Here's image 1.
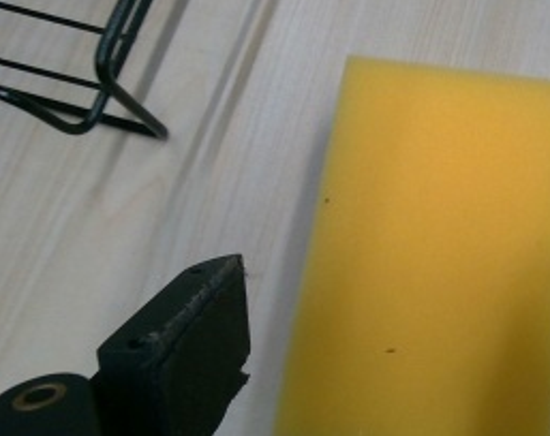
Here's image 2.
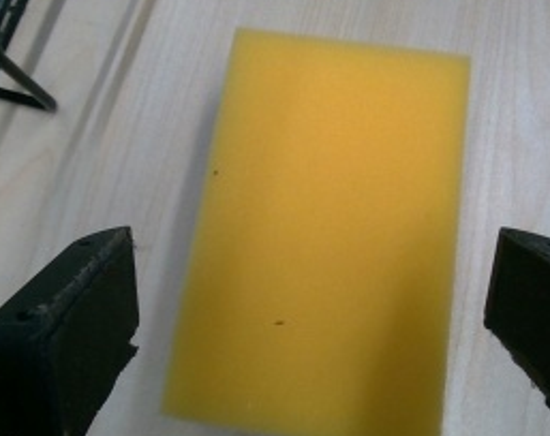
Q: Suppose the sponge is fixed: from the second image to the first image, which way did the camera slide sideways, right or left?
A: Left.
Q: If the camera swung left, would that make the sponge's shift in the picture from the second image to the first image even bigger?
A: Yes.
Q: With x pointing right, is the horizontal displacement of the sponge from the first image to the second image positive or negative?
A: Negative.
